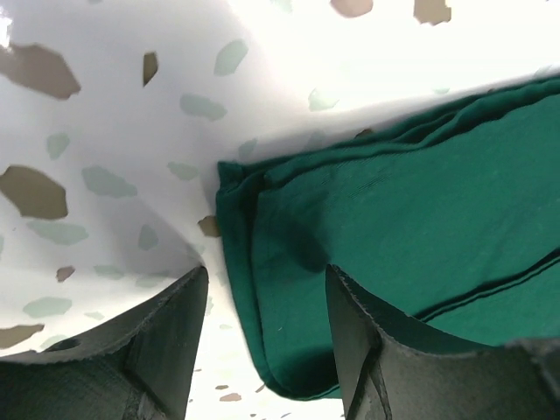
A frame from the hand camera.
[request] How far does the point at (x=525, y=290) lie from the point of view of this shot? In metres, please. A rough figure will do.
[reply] 0.30 m
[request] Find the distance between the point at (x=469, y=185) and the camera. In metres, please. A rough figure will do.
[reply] 0.17 m
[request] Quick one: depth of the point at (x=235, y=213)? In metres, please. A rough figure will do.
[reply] 0.13 m
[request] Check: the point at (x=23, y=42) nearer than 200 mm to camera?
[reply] Yes
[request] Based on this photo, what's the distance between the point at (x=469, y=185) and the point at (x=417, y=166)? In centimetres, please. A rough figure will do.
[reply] 5 cm
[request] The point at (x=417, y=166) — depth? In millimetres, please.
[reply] 137 mm
